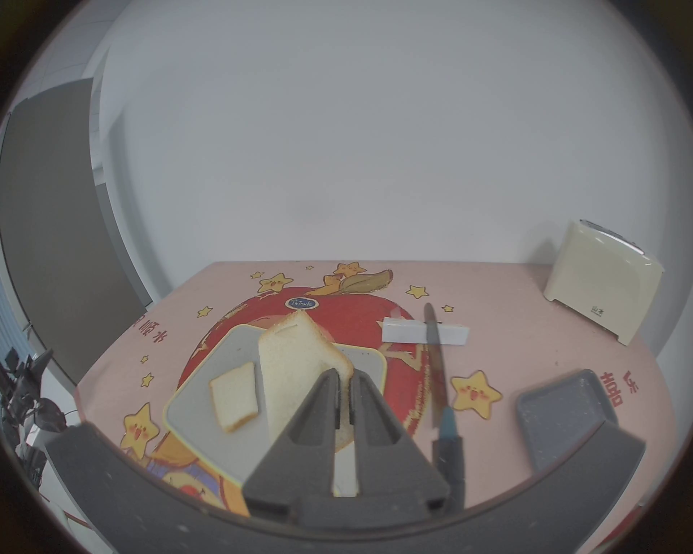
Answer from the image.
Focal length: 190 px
Prompt: Let me know the depth of the surface at [253, 423].
A. 158 millimetres B. 46 millimetres C. 85 millimetres
Response: A

Prompt: Depth of the surface at [374, 240] from the viewer?
A. 439 millimetres B. 1503 millimetres C. 2780 millimetres D. 812 millimetres
Response: A

Prompt: What distance separates the surface at [407, 155] from the camera?
A. 157 millimetres B. 332 millimetres
Response: B

Prompt: Which is closer to where the photo was taken from, the surface at [426, 163] or the surface at [247, 294]?
A. the surface at [426, 163] B. the surface at [247, 294]
Response: A

Prompt: I'd like the distance from the camera to the surface at [269, 110].
A. 317 millimetres B. 683 millimetres
Response: A

Prompt: What is the distance between the camera and the surface at [349, 247]?
A. 462 millimetres B. 234 millimetres C. 909 millimetres
Response: A

Prompt: How far off is the surface at [349, 247] from the surface at [253, 423]?
A. 397 millimetres B. 254 millimetres C. 103 millimetres D. 162 millimetres
Response: A

